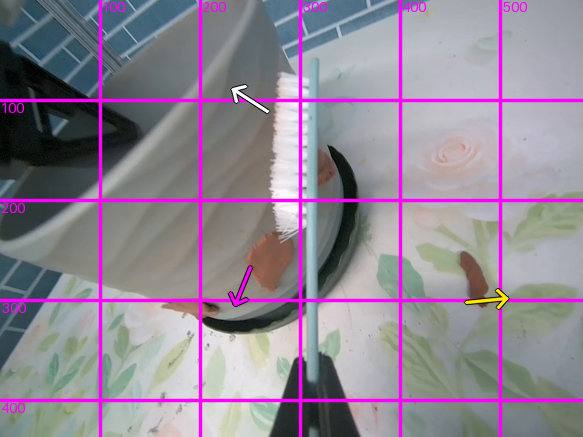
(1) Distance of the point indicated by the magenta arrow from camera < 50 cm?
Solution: yes
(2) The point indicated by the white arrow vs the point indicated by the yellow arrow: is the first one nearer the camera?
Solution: yes
